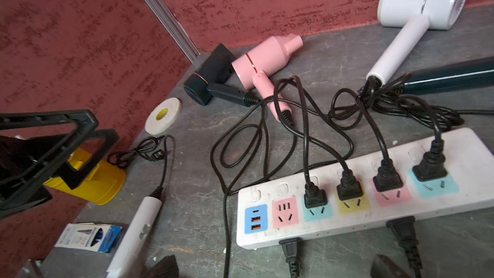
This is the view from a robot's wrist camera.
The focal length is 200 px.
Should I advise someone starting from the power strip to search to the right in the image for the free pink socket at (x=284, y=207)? no
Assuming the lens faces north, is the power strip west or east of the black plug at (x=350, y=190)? east
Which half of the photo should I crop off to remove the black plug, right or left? right
